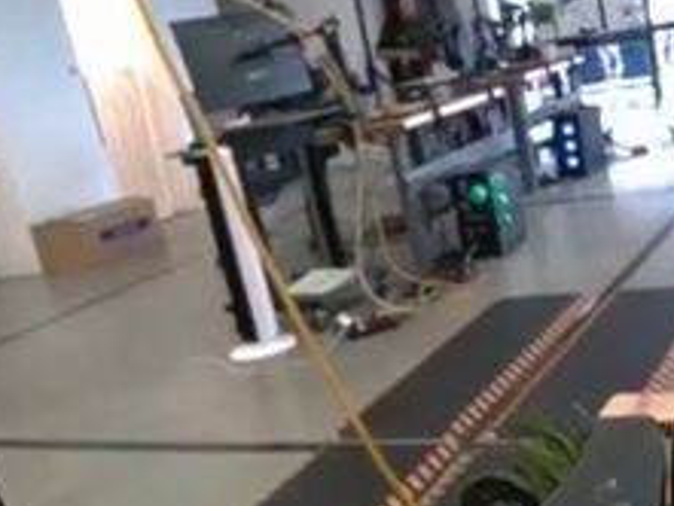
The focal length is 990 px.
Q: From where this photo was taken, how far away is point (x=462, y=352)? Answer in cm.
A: 382.2 centimetres
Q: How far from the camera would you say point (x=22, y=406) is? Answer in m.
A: 4.484 metres
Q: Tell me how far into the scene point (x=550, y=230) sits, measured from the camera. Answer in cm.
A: 538.3 centimetres
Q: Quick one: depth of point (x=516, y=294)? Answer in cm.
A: 442.7 centimetres
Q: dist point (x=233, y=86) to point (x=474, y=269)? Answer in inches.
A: 56.6 inches
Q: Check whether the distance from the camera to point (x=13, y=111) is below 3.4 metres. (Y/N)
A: N
